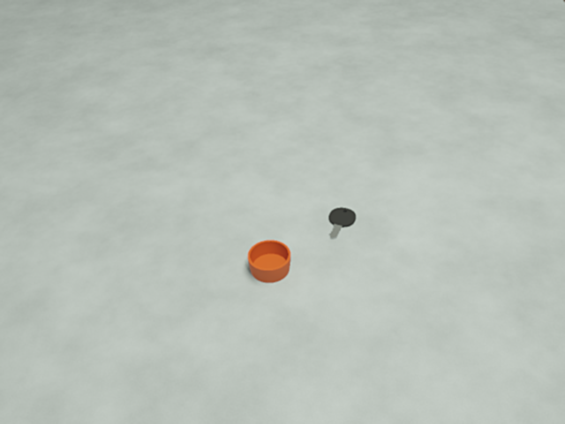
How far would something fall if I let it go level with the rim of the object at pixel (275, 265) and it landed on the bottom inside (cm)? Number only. 1.5
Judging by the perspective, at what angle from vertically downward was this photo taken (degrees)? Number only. 50
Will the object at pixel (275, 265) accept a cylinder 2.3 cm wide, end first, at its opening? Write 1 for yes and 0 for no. 1
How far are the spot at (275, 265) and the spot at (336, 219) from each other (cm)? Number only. 8.6
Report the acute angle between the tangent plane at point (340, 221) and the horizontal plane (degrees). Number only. 2
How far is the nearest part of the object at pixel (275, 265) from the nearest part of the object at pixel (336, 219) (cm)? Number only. 5.0
